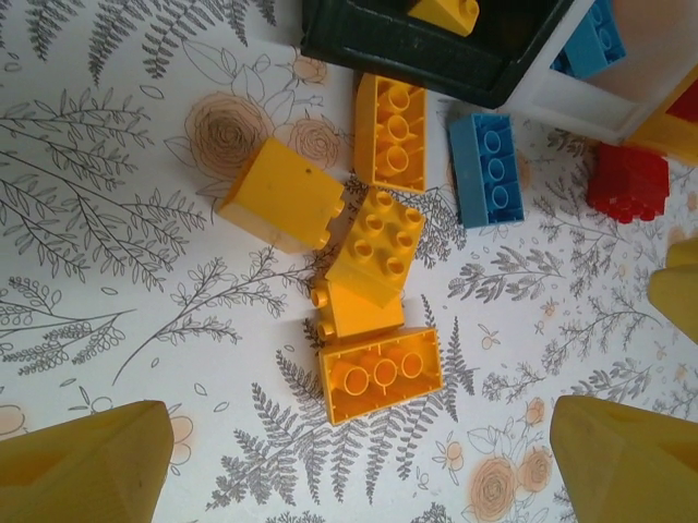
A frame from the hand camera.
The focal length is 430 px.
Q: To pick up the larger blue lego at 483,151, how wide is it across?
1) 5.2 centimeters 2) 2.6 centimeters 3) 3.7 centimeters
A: 3) 3.7 centimeters
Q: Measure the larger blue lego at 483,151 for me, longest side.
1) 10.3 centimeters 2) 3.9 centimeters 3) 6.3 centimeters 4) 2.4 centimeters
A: 3) 6.3 centimeters
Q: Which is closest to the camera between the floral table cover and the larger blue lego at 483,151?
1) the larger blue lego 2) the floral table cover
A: 2) the floral table cover
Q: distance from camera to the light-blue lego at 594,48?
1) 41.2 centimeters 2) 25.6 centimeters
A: 2) 25.6 centimeters
